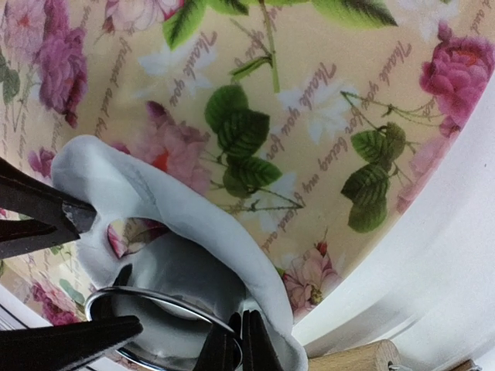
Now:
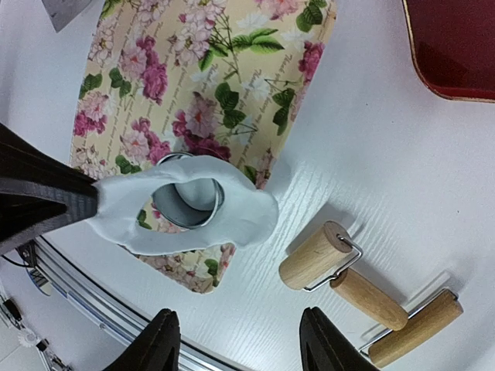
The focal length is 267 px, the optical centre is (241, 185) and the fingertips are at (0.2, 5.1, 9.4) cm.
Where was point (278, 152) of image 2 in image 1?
[349, 268]
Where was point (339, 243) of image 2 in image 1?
out of view
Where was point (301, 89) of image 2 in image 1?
[434, 142]
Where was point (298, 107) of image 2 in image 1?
[420, 186]
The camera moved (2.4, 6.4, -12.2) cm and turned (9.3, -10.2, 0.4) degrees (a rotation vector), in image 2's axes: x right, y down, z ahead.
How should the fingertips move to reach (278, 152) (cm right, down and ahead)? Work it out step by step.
In image 1: (349, 268)
Lens distortion: large, but it has little effect on this depth
Without the rotation = (349, 268) rotated by (-9.3, 10.2, -0.4) degrees = (421, 329)
Shift in y = 329 - 152 = 177 px
Pixels from centre = 329 - 185 = 144 px
Depth = (focal length × move down - pixels from centre × move ahead) / shift = (267 × 6.4 - 144 × (-12.2)) / 177 = (1708.8 - (-1756.8)) / 177 = 3465.6 / 177 = 19.6 cm
Right of the camera = (x - centre x) × depth / focal length = (278 - 241) × 19.6 / 267 = 2.7 cm
Down from the camera = (y - centre y) × depth / focal length = (152 - 185) × 19.6 / 267 = -2.4 cm
Offset = (right, down, depth) - fingertips = (2.7, -2.4, 19.6) - (0.2, 5.1, 9.4) = (2.5, -7.5, 10.2) cm
Between the fingers? no
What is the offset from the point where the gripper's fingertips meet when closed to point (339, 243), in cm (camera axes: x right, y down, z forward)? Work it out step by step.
In image 1: out of view, so can't triangulate
Estimated depth ≈ 18.0 cm
Right of the camera ≈ 7.1 cm
Down from the camera ≈ 4.2 cm
Offset = (right, down, depth) - fingertips = (7.1, 4.2, 18.0) - (0.2, 5.1, 9.4) = (6.9, -0.9, 8.6) cm
Between the fingers? no
